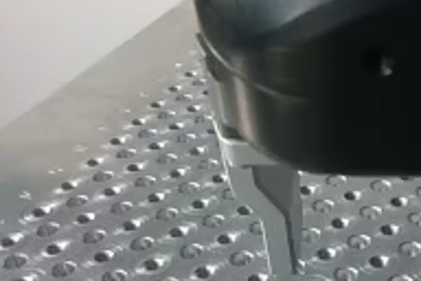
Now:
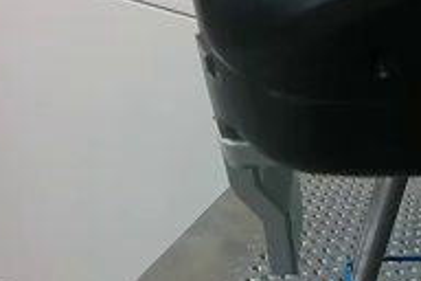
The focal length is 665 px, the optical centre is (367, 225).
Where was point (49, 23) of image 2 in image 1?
out of view
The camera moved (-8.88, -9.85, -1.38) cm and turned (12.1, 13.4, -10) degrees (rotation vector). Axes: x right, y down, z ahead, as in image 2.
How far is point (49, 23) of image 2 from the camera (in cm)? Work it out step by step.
Match in image 1: out of view, so can't triangulate
Depth: about 119.2 cm
